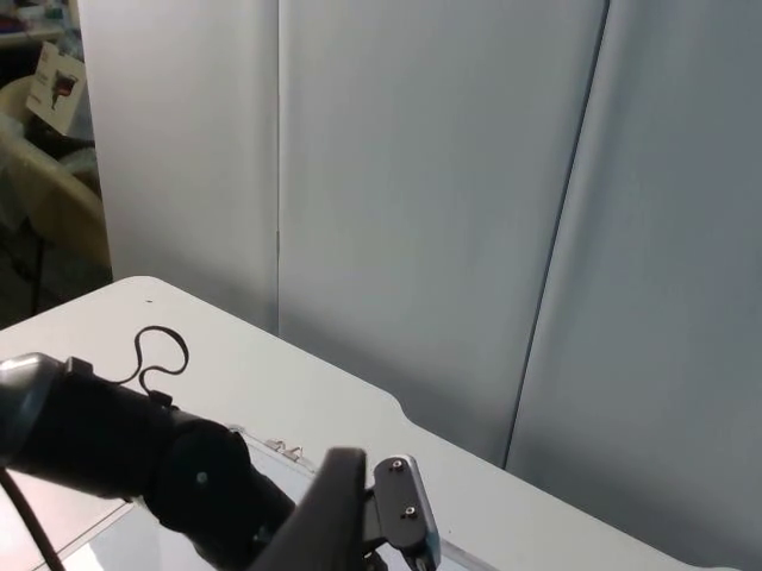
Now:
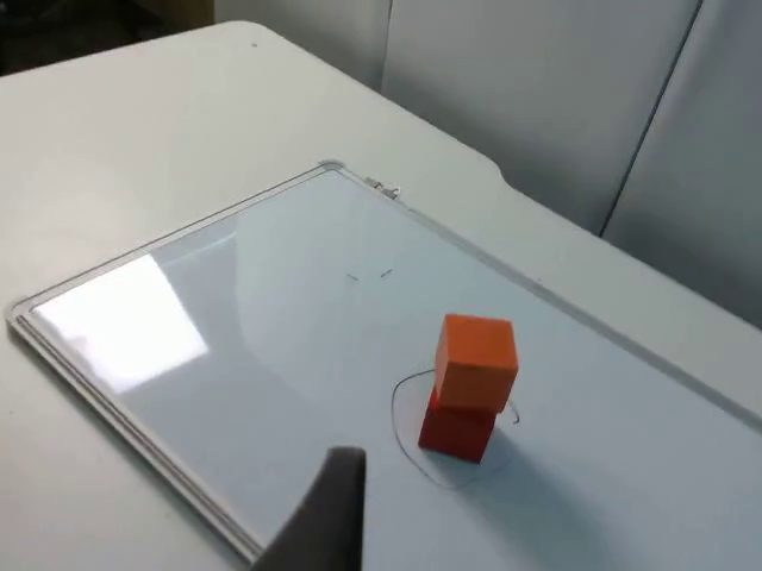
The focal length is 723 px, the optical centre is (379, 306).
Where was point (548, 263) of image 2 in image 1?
[456, 508]
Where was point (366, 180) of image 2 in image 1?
[266, 443]
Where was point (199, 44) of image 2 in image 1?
[93, 309]
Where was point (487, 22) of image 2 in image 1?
[367, 270]
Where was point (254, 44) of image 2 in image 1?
[149, 300]
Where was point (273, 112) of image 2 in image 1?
[170, 375]
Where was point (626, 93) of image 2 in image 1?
[502, 331]
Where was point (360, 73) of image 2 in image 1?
[257, 311]
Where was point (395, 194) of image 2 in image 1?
[297, 455]
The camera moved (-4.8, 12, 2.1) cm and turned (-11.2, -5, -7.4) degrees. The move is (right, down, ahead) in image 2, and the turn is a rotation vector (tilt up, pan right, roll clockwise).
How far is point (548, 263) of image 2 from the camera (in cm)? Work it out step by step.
In image 1: (456, 508)
Lens distortion: small
With the camera's turn undone = (456, 508) rotated by (11.2, 5, 7.4) degrees = (499, 375)
Shift in y = 375 − 263 = 112 px
Pixels from centre = 375 − 306 = 69 px
Depth = (focal length × move down − pixels from centre × move ahead) / shift = (723 × 12 − 69 × 2.1) / 112 = (8676 − 144.9) / 112 = 8531.1 / 112 = 76.2 cm
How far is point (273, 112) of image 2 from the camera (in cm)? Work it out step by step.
In image 1: (170, 375)
Lens distortion: small
With the camera's turn undone = (170, 375) rotated by (11.2, 5, 7.4) degrees = (238, 210)
Shift in y = 210 − 112 = 98 px
Pixels from centre = 210 − 306 = -96 px
Depth = (focal length × move down − pixels from centre × move ahead) / shift = (723 × 12 − (-96) × 2.1) / 98 = (8676 − (-201.6)) / 98 = 8877.6 / 98 = 90.6 cm
